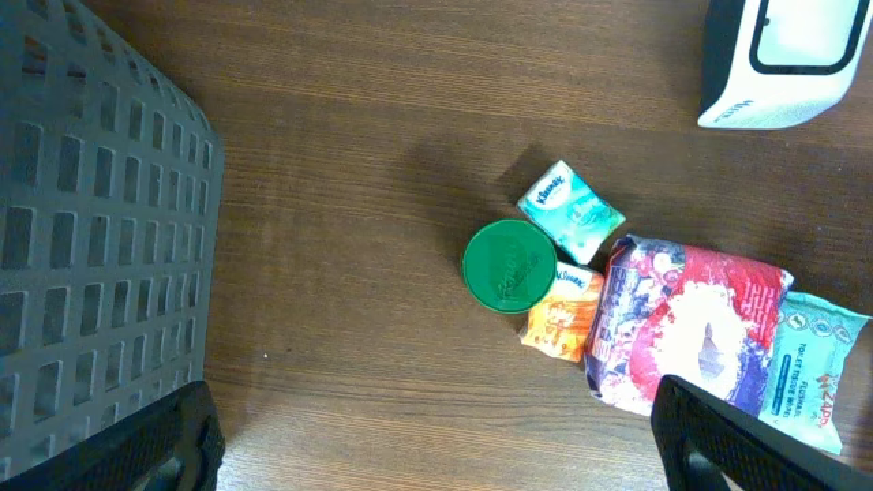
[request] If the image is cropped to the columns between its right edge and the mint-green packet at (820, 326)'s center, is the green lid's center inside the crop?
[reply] no
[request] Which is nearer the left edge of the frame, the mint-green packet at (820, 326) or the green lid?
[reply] the green lid
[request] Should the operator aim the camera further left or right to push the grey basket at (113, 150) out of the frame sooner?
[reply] right
